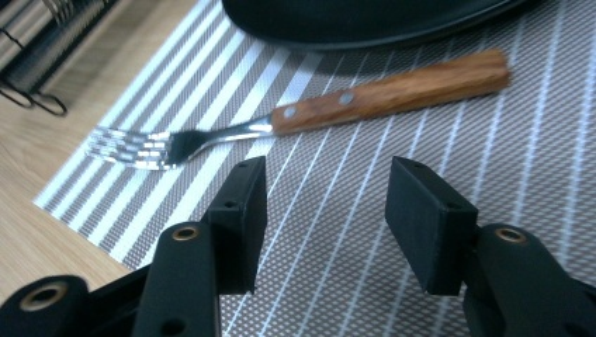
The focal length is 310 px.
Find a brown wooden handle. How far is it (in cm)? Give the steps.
Location: (460, 79)
Opposite edges: (273, 128), (506, 66)
Size in the image = √((506 − 273)² + (128 − 66)²) = 241 px
Physical size ≈ 9.8 cm
Distance = focal length × physical size / size in the image = 310 × 9.8 / 241 = 12.6 cm
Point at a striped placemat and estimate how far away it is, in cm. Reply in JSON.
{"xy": [505, 142], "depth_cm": 11.2}
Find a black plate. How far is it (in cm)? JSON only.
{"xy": [311, 24], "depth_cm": 16.8}
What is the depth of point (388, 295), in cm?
10.0
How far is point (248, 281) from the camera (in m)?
0.08
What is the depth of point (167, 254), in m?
0.06
